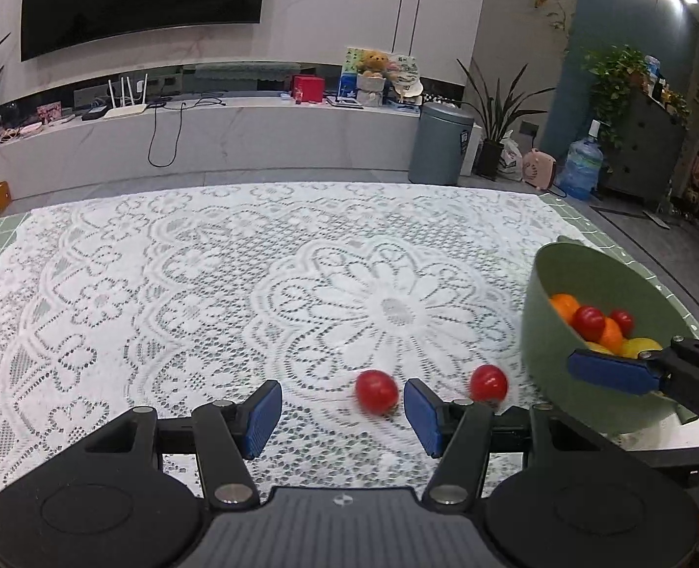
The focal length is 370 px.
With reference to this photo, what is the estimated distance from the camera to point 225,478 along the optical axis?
63 millimetres

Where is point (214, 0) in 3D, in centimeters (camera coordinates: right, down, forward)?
(-58.6, -126.9, 117.6)

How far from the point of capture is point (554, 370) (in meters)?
0.229

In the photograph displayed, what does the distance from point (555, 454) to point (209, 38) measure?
1894 millimetres

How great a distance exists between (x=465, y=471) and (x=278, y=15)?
6.219ft

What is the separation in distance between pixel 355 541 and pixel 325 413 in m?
0.191

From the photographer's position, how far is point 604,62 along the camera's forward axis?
5.861 feet

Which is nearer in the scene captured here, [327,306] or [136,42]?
[327,306]

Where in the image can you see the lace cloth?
[194, 292]

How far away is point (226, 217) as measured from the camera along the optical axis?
1.373ft

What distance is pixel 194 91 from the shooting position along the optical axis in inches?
60.07

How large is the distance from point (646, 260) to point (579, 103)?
1.258 m

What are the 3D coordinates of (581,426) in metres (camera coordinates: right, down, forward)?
(0.061, 0.036, 0.076)

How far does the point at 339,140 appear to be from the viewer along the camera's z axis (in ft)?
5.366

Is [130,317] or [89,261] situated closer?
[130,317]

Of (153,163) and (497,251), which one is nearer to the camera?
(497,251)

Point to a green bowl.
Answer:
(544,287)

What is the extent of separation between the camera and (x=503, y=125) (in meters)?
1.870

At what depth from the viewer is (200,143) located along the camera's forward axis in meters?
1.440
